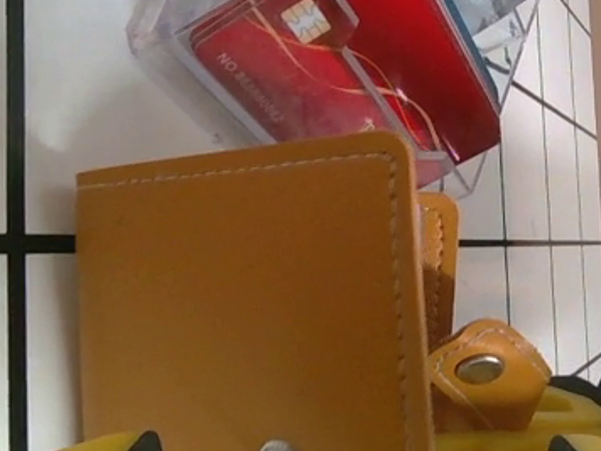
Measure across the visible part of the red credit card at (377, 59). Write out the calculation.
Actual span: about 5.7 cm
Opposite edges: (269, 131), (448, 13)
Apparent span = sqrt((448 - 269)^2 + (131 - 13)^2) = 214 px
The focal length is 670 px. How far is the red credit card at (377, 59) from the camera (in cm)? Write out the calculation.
Distance = focal length * actual span / apparent span = 670 * 5.7 / 214 = 17.8 cm
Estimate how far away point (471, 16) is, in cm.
23.1
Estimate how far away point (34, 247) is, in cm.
13.4
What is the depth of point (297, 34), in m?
0.163
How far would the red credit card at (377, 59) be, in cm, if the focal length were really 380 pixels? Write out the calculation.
Distance = focal length * actual span / apparent span = 380 * 5.7 / 214 = 10.1 cm
